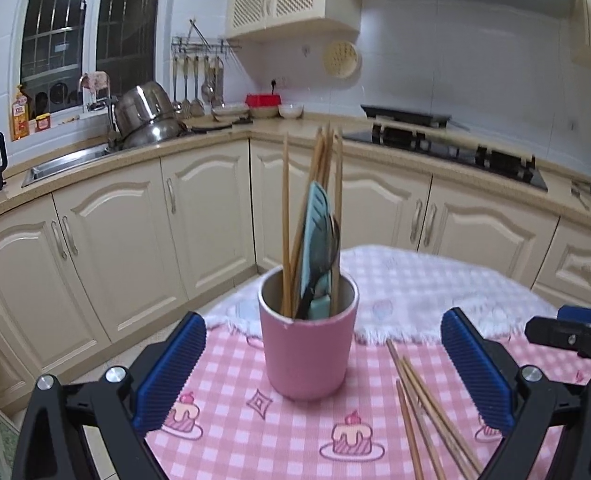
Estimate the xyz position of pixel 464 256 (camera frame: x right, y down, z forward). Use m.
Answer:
(0.506, 0.053, 0.762)

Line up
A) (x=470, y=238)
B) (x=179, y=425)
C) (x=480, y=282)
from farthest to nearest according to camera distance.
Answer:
(x=470, y=238), (x=480, y=282), (x=179, y=425)

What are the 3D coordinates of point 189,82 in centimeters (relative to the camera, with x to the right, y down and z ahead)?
(-62.4, -88.6, 139.7)

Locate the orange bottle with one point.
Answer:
(19, 115)

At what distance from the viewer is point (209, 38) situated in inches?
53.13

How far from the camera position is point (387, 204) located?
2.909 ft

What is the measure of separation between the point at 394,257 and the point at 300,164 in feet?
2.339

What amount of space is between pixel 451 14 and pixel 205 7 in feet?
4.391

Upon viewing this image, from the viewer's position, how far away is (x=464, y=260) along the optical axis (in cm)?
76.8

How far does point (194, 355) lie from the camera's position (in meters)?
0.103

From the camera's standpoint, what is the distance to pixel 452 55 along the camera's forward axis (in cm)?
95.8

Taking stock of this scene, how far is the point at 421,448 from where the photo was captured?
184 mm

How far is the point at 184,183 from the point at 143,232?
245 millimetres

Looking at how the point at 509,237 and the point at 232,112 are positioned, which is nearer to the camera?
the point at 509,237

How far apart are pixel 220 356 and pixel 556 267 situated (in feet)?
2.798

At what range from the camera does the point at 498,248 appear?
2.227ft

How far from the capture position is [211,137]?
1.061 meters

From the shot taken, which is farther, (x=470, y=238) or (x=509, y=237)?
(x=470, y=238)
